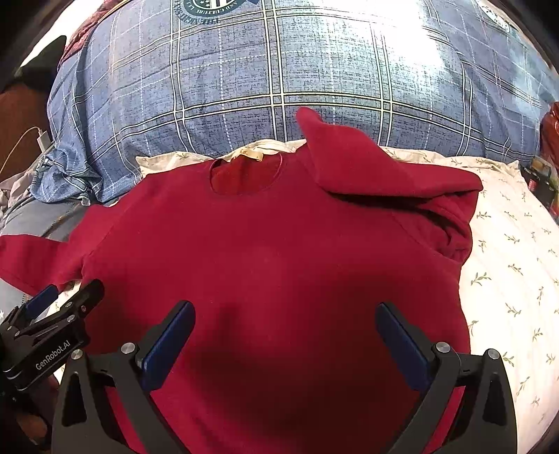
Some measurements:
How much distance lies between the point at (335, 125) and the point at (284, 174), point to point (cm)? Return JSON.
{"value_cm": 9}
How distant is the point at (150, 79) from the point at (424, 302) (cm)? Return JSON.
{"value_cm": 47}
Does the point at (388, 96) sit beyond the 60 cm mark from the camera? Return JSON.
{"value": false}
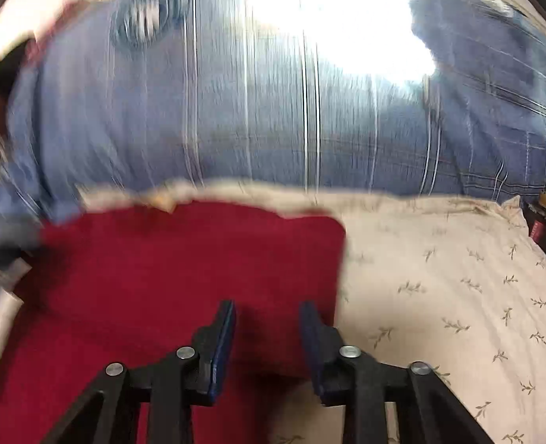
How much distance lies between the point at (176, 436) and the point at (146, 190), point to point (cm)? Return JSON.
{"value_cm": 33}
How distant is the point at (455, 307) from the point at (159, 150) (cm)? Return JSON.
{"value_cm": 36}
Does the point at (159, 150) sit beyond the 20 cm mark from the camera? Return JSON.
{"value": true}
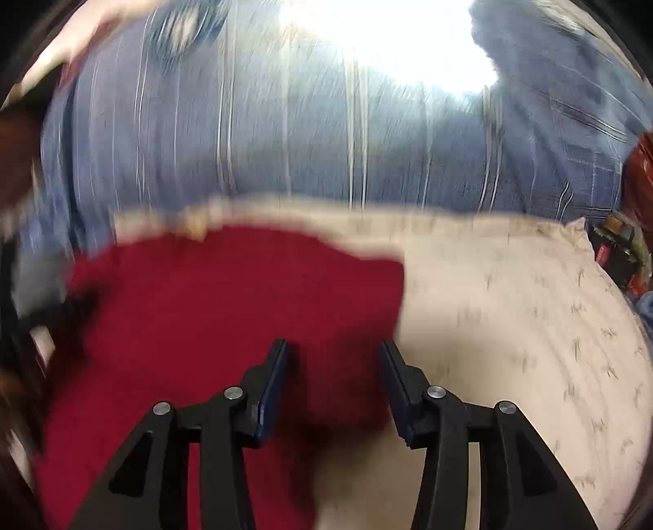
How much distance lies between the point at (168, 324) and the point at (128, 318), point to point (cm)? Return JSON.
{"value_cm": 6}
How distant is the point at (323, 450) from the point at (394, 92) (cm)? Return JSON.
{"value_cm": 29}
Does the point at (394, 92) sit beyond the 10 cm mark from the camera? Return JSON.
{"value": true}
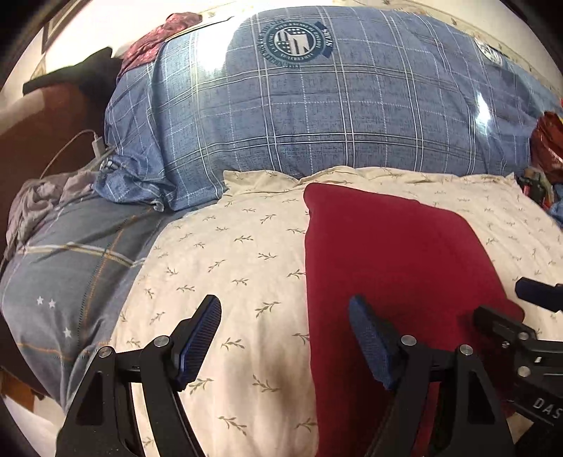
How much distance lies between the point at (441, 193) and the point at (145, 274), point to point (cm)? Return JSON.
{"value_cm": 55}
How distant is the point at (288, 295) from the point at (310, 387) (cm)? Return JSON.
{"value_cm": 10}
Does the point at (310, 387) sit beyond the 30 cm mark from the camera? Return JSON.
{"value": false}
